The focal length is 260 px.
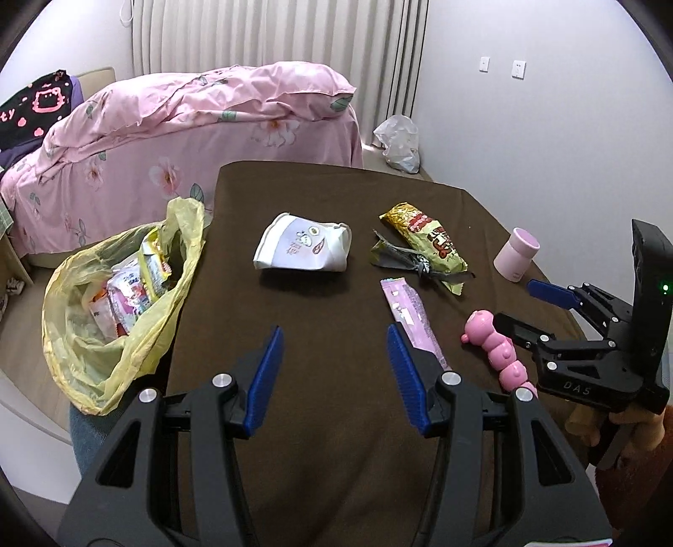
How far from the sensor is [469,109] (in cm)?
111.0

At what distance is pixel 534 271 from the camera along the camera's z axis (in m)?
0.355

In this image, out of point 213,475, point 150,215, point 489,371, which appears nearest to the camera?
point 213,475

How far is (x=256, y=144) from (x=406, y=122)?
1.593 meters

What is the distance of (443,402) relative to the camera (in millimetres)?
65

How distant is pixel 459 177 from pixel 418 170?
21.61 inches

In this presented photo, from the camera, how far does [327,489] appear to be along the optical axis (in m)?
0.118

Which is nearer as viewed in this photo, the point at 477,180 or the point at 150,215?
the point at 150,215

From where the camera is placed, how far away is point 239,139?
0.508m

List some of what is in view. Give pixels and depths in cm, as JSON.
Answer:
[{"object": "brown table", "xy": [319, 442], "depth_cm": 14.2}, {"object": "pink floral duvet", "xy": [189, 122], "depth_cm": 45.7}, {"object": "crumpled grey foil wrapper", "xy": [404, 261], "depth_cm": 28.3}, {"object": "pink cylindrical container", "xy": [517, 255], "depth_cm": 29.6}, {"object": "yellow trash bag", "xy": [121, 312], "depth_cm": 21.7}, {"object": "crushed white paper cup", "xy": [302, 248], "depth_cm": 24.1}]

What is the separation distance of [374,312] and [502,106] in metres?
1.254

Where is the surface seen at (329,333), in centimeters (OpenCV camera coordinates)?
(-0.3, 5.4, 21.1)

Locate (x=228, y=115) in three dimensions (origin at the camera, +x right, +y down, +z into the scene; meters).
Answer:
(-0.231, -0.338, 0.463)

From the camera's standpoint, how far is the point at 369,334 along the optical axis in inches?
8.51

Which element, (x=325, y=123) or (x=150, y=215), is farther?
(x=150, y=215)

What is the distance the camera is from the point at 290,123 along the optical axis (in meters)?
0.495

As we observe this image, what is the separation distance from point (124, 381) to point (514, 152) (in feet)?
4.334

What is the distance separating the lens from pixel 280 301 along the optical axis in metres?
0.225
